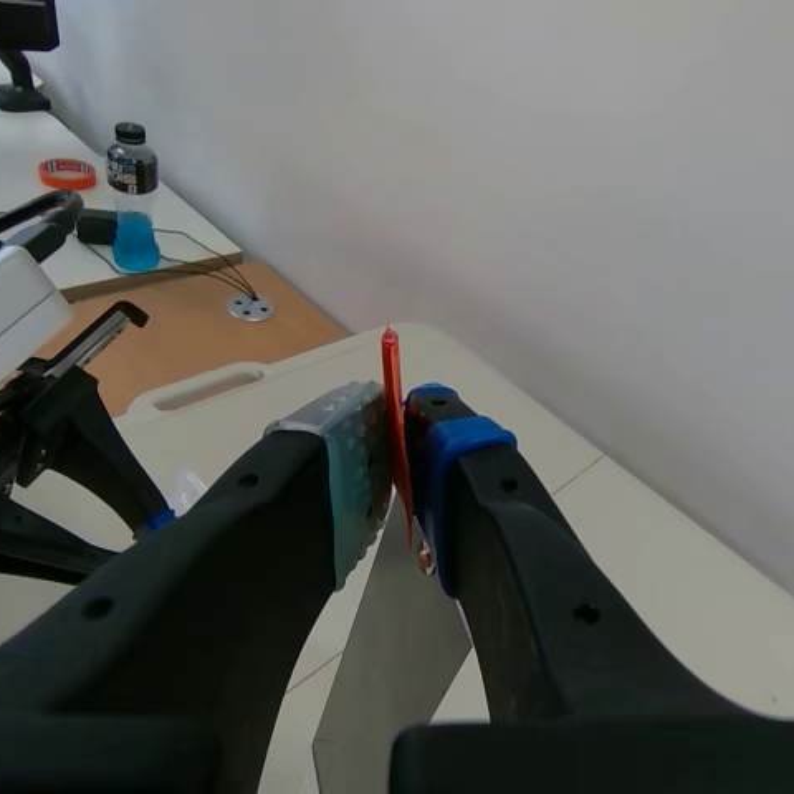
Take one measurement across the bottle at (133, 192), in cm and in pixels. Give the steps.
Actual size ≈ 22.7 cm
Edges: (132, 122), (135, 271)
Size in pixels = √((135 − 132)² + (271 − 122)²) = 149 px
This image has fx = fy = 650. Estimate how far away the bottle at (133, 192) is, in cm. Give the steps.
Distance from the camera = focal length × actual size ÷ size in pixels = 650 × 22.7 ÷ 149 = 99.0 cm
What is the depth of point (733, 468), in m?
0.71
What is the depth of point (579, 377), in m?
0.81
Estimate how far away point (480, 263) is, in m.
0.84
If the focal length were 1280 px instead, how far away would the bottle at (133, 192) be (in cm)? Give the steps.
Distance from the camera = focal length × actual size ÷ size in pixels = 1280 × 22.7 ÷ 149 = 195.0 cm
